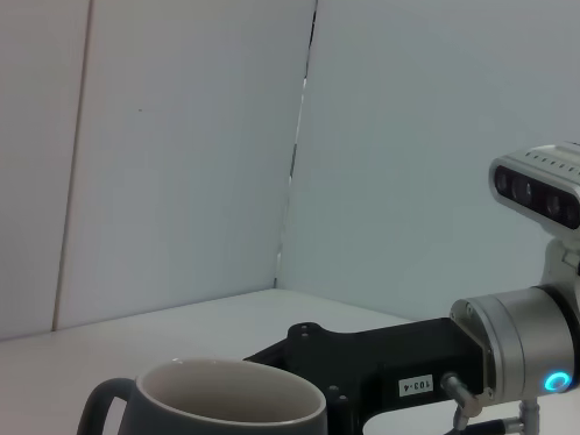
Prompt: At what distance from the camera does the spot at pixel x=407, y=114 appear in metres?
Response: 0.936 m

Prompt: Order the spot at pixel x=346, y=370 and the spot at pixel x=235, y=262 by distance to the camera: which is closest?
Response: the spot at pixel x=346, y=370

Prompt: If you measured straight from the spot at pixel x=510, y=270 to the spot at pixel x=235, y=262 with a ruler, what would you get in metres?
Response: 0.346 m

Prompt: Give me the range from the camera to the spot at pixel x=206, y=290. Answer in metres.
Response: 0.858 m

Prompt: Find the depth of the spot at pixel x=497, y=334. Answer in metres.
Response: 0.367 m

Prompt: Work out how far the spot at pixel x=42, y=348 is from the camera's viewpoint. Answer in metres.
Response: 0.597 m

Prompt: How far away does the spot at pixel x=510, y=270 sit from the point where this was shot in metres?
Response: 0.891 m

Prompt: Between the spot at pixel x=42, y=348 and the spot at pixel x=346, y=370, how far is it in metres?
Response: 0.337 m

